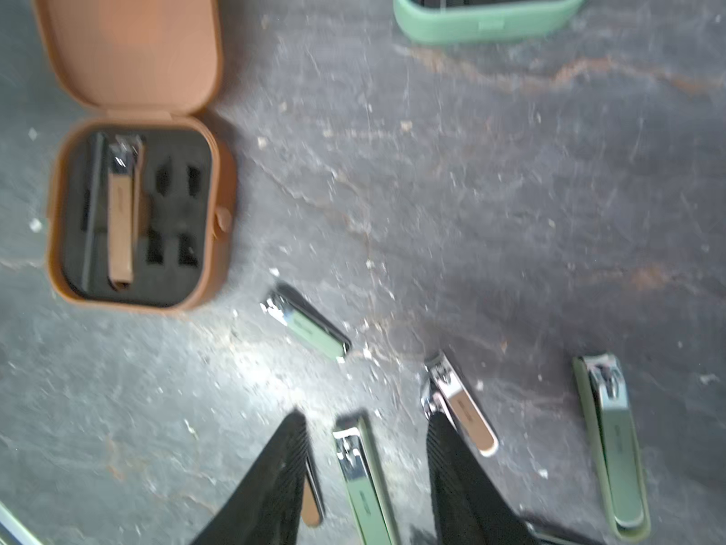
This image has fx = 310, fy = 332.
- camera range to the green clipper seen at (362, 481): 16.5 cm
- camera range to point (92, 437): 20.0 cm
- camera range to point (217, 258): 18.0 cm
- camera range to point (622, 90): 16.5 cm
